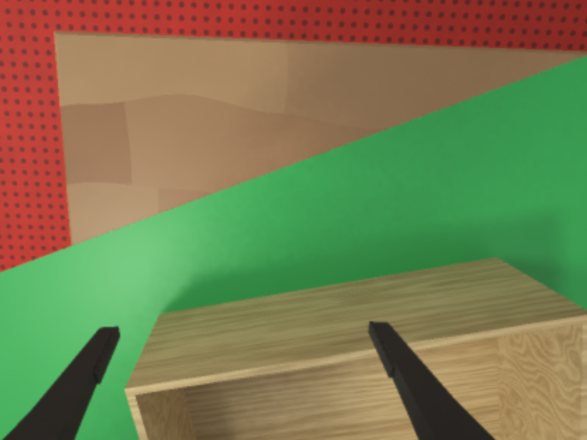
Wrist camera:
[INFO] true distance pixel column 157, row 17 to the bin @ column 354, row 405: 838 mm.
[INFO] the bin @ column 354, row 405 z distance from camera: 315 mm.
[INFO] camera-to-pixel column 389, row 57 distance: 263 mm.
